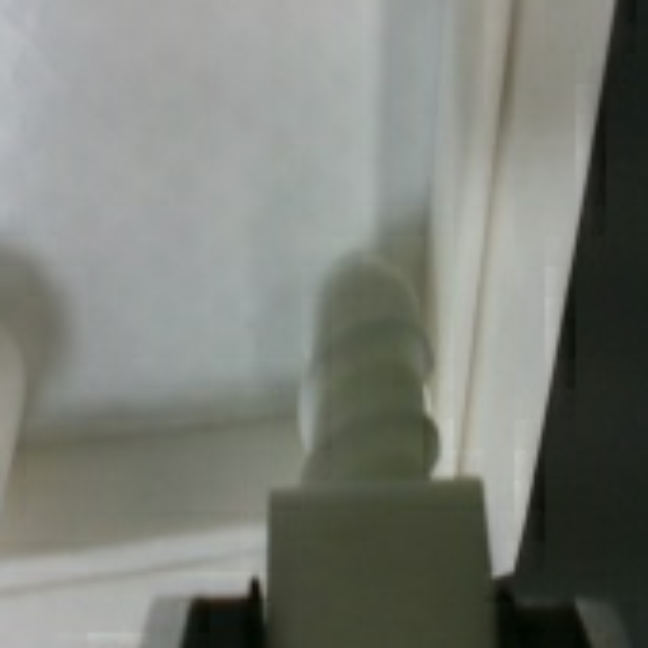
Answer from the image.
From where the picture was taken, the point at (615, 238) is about 7.2 in away.
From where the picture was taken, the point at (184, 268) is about 6.5 in away.
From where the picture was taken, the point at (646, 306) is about 7.6 in away.
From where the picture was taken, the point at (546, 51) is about 5.0 in away.
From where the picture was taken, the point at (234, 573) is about 6.9 in away.
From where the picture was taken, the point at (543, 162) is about 5.4 in away.
